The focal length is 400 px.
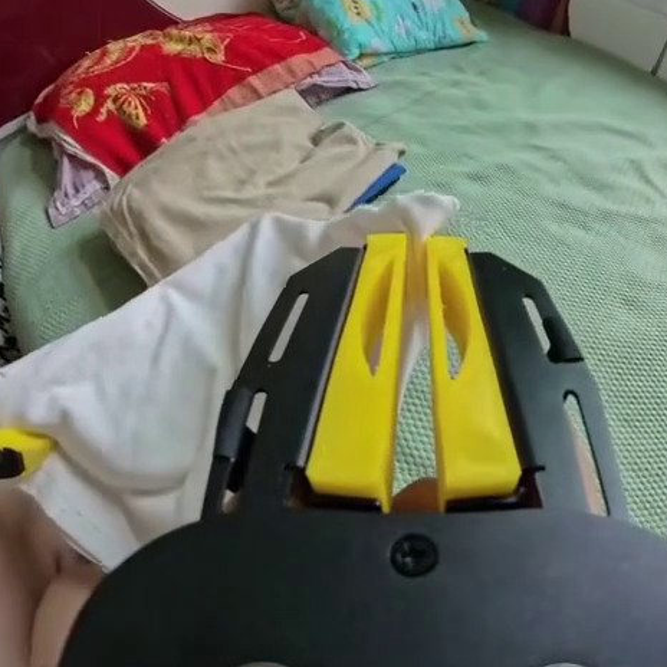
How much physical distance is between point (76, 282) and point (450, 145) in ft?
1.82

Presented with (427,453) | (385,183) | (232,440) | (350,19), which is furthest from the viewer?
(350,19)

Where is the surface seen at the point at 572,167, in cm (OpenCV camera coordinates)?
(36.7, -25.0, 50.7)

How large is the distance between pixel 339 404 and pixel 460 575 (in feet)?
0.12

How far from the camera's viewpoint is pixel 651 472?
275 millimetres

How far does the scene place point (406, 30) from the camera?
727 millimetres

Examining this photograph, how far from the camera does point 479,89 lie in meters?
0.67

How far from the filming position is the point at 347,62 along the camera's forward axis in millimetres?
653

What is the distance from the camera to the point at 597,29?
83.9cm

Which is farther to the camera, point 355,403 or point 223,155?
point 223,155

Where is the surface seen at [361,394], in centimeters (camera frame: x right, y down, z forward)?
(0.5, 1.2, 7.7)

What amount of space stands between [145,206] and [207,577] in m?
0.43

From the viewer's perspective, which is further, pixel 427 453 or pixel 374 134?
pixel 374 134

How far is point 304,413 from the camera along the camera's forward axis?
2.98 inches

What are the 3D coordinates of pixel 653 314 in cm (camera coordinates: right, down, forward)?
(35.1, -0.6, 35.3)

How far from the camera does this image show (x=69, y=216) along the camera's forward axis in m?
0.49

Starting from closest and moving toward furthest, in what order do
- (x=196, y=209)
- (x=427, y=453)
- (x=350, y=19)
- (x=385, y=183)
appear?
(x=427, y=453) < (x=196, y=209) < (x=385, y=183) < (x=350, y=19)

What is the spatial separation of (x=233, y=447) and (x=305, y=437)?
0.046ft

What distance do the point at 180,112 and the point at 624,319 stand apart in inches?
26.49

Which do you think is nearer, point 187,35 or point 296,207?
point 296,207

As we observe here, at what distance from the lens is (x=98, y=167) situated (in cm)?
50.3

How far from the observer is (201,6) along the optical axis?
0.68m

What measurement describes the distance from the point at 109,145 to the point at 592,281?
2.205ft
